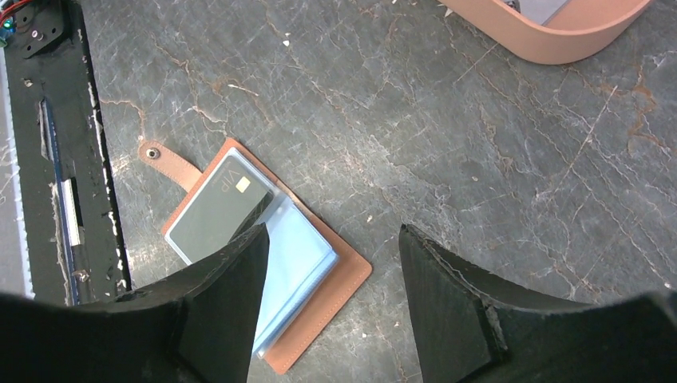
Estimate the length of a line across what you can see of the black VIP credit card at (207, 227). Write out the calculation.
Real size ≈ 8.9 cm
Edge pixels: (183, 257), (253, 173)
Apparent size = √((253 - 183)² + (257 - 173)²) = 109 px
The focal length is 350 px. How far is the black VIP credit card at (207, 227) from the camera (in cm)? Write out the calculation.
Depth = focal length × real size / apparent size = 350 × 8.9 / 109 = 28.6 cm
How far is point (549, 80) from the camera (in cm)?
21.8
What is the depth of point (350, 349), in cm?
23.7
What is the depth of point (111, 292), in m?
0.313
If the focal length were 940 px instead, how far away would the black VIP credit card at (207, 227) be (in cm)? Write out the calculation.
Depth = focal length × real size / apparent size = 940 × 8.9 / 109 = 76.8 cm
